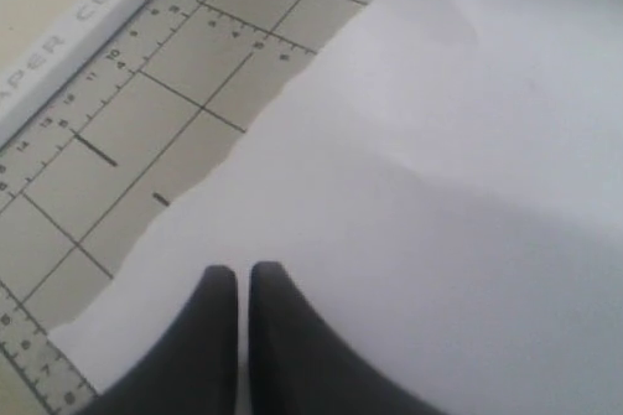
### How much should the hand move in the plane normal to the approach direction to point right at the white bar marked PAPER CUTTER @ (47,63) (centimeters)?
Move the gripper 5.8 cm left and 3.5 cm up.

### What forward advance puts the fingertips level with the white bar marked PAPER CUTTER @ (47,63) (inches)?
3.4 in more.

